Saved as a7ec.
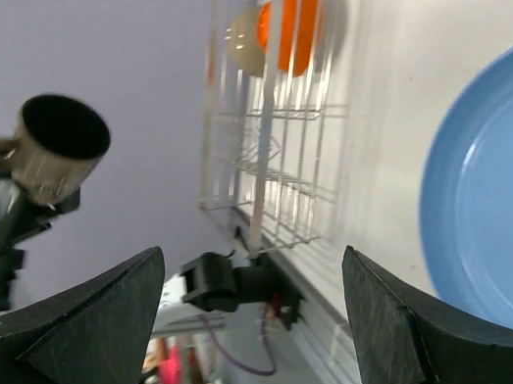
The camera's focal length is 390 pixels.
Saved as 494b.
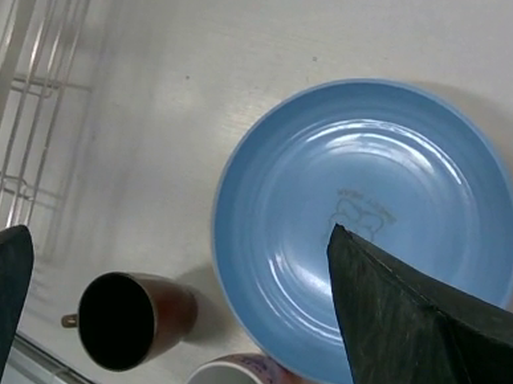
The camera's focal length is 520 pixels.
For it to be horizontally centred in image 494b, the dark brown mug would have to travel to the right.
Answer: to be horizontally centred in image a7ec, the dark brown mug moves right.
